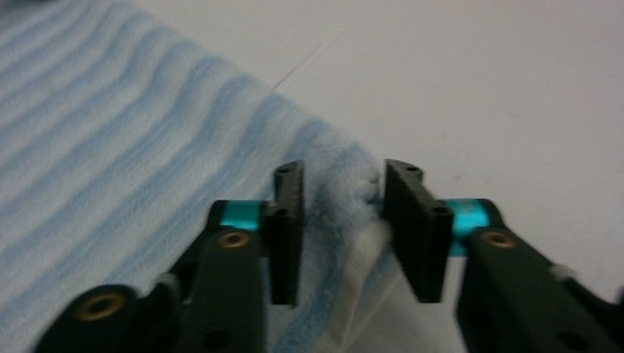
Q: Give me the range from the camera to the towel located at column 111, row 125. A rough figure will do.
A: 14 centimetres
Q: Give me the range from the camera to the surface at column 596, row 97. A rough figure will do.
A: 13 centimetres
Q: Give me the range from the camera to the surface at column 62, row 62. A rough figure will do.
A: 16 centimetres
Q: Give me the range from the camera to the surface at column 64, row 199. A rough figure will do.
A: 13 centimetres
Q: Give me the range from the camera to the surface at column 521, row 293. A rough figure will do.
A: 5 centimetres
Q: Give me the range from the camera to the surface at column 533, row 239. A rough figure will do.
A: 10 centimetres
